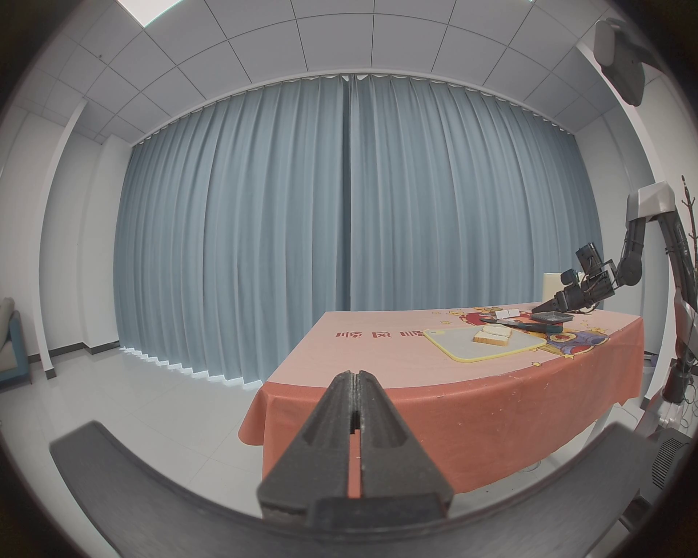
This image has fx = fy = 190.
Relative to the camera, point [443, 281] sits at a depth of 105.0 centimetres.
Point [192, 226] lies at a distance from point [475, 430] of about 171.2 centimetres.
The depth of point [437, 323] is 56.3 centimetres.
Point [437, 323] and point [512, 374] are 35.1 centimetres apart.
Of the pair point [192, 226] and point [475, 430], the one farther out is point [192, 226].
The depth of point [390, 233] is 106.8 centimetres.
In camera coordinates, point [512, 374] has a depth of 21.4 centimetres.
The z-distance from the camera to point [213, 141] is 108.1 centimetres.
